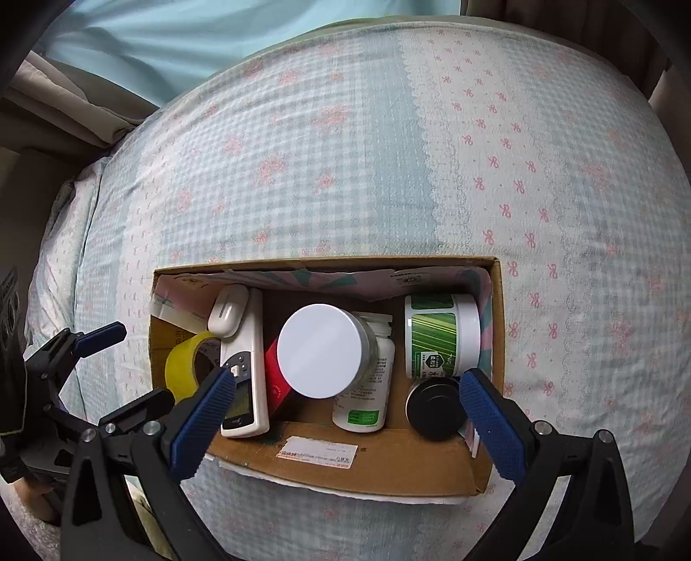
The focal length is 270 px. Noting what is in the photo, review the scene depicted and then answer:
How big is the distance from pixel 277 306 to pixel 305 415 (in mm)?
121

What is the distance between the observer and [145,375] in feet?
1.15

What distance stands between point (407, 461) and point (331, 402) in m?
0.10

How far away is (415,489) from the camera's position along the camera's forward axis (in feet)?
0.48

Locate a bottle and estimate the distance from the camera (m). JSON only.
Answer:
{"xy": [367, 397], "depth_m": 0.210}

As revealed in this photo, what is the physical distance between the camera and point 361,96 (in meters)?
0.28

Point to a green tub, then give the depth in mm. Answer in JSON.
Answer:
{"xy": [441, 337], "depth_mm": 176}

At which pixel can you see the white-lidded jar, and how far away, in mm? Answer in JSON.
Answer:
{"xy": [320, 352], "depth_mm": 184}

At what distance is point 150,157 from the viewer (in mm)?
420

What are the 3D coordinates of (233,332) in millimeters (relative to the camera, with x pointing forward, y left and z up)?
(244, 108, -35)

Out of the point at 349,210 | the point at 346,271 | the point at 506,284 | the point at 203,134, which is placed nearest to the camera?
the point at 346,271

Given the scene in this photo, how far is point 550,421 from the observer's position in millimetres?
191

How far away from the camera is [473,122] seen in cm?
24.0

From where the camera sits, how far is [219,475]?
0.951ft

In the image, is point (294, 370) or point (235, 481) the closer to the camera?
point (294, 370)

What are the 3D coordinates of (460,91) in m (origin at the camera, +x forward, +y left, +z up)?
(0.246, -0.150, 0.266)

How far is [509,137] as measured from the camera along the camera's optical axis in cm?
22.6

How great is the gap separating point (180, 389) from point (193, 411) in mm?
181

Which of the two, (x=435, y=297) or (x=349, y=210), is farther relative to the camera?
(x=349, y=210)

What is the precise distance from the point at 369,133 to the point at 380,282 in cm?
19.9
